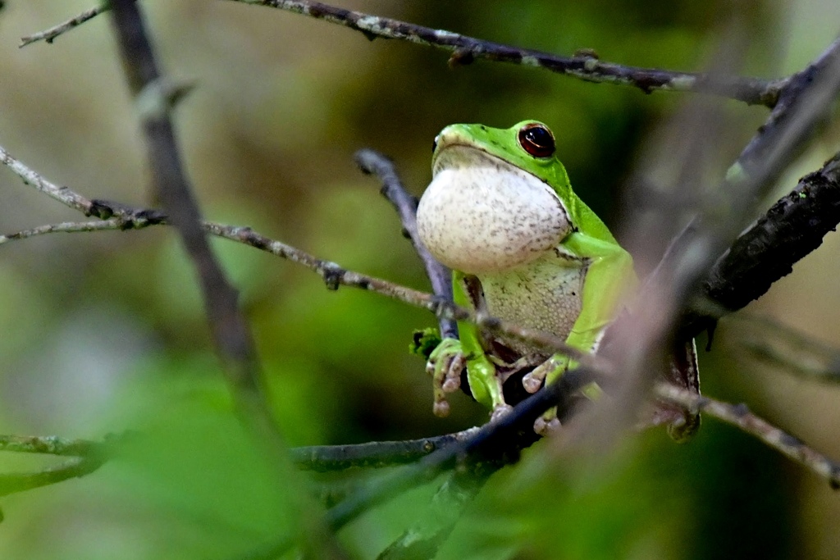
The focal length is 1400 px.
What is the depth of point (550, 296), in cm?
21.1
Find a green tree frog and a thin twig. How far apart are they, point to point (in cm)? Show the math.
Green tree frog: pixel (515, 257), depth ≈ 20.4 cm
Thin twig: pixel (410, 228), depth ≈ 25.1 cm
Difference across the image ≈ 1.7 cm
Depth difference = 25.1 - 20.4 = 4.7 cm
Distance = √(difference across the image² + depth difference²) = √(1.7² + 4.7²) = 5.0 cm
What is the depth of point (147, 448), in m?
0.130
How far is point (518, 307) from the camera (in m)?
0.213
